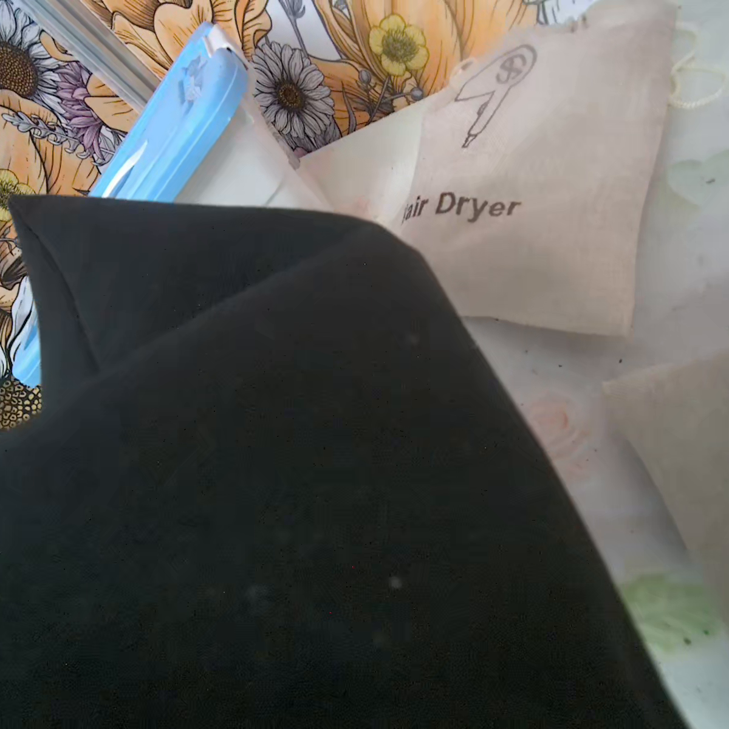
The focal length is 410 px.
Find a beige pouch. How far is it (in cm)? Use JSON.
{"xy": [544, 125], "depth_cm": 23.1}
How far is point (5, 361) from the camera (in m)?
0.501
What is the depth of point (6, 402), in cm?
50.5
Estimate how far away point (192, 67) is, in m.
0.339
